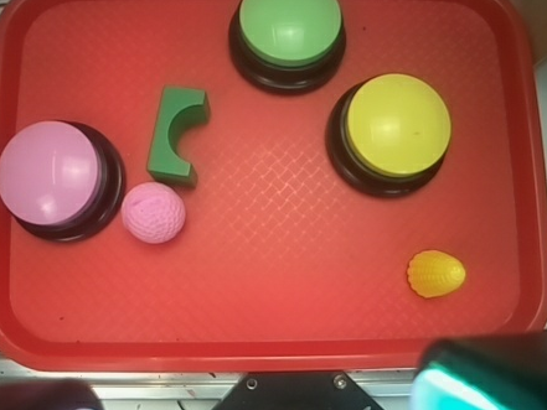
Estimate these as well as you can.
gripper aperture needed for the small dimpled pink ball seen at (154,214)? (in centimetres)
4.1
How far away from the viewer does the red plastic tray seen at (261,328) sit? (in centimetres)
28.7
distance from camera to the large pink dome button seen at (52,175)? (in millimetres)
261
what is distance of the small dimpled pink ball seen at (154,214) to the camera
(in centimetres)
25.8
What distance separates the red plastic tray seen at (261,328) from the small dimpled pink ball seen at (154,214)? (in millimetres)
106
